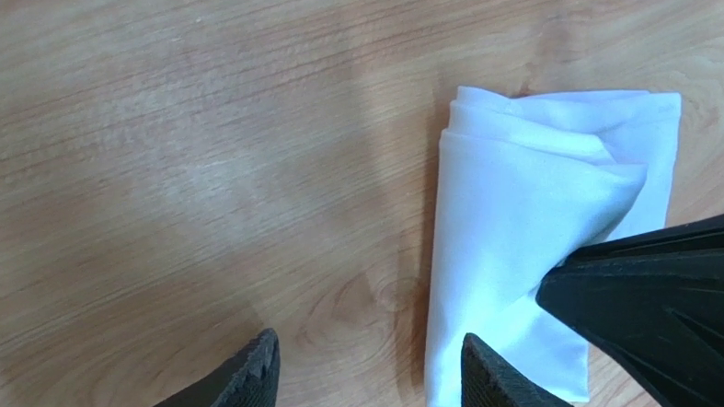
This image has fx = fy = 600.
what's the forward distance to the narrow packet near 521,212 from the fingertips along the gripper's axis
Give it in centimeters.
Approx. 3.4 centimeters.
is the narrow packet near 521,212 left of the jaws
No.
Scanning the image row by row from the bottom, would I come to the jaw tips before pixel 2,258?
Yes.
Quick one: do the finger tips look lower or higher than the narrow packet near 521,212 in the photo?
Lower.
